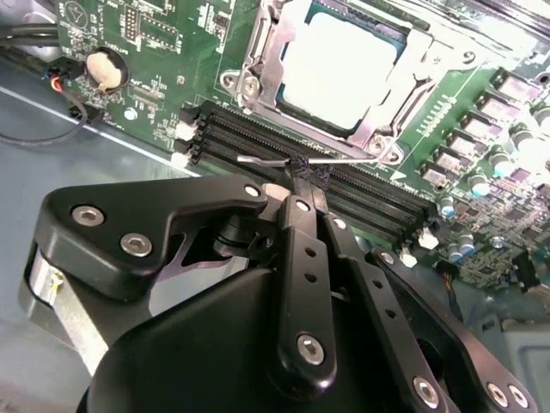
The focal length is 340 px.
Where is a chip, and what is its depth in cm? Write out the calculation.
Position in the image: (339, 64)
Endpoints: (289, 47), (383, 95)
Apparent span = sqrt((383 - 289)**2 + (95 - 47)**2) = 106 px
Real span ~ 4.7 cm
Depth = focal length * real span / apparent span = 340 * 4.7 / 106 = 15.1 cm
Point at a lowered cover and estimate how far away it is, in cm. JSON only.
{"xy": [262, 44], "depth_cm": 15.3}
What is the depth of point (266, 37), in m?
0.15
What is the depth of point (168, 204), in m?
0.09
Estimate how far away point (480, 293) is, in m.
0.23
